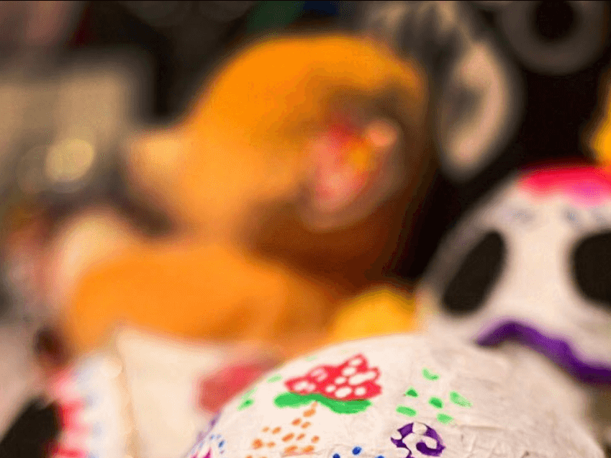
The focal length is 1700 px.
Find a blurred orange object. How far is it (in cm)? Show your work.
Position in the image: (268, 199)
Edge pixels: (74, 348), (409, 65)
Size in the image = √((409 − 74)² + (348 − 65)²) = 439 px
Physical size ≈ 19.8 cm
Distance = focal length × physical size / size in the image = 1700 × 19.8 / 439 = 76.7 cm
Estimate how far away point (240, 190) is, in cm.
77.0
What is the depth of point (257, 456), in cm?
45.4
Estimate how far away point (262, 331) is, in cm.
73.3
